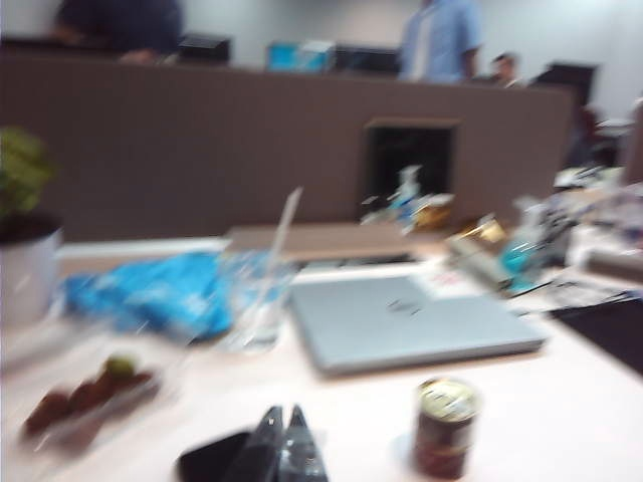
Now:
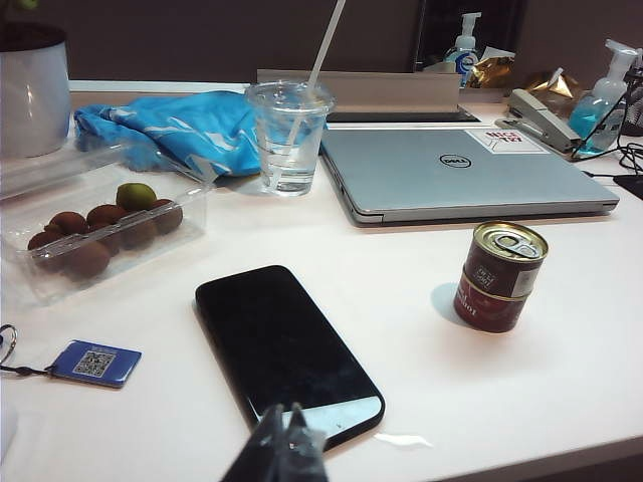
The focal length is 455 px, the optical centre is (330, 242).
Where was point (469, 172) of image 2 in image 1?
[414, 319]
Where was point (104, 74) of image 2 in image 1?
[89, 238]
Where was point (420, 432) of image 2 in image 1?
out of view
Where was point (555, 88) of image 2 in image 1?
[483, 235]
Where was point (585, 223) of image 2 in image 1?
[519, 361]
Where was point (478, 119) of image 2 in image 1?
[423, 259]
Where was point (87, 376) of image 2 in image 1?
out of view
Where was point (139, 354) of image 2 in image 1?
out of view
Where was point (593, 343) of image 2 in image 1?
out of view
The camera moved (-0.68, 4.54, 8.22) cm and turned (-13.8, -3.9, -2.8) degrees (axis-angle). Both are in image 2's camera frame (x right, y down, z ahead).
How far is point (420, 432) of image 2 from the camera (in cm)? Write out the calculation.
Match in image 1: out of view, so can't triangulate
Depth ≈ 28.6 cm
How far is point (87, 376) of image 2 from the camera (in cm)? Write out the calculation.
Match in image 1: out of view, so can't triangulate
Depth ≈ 29.3 cm
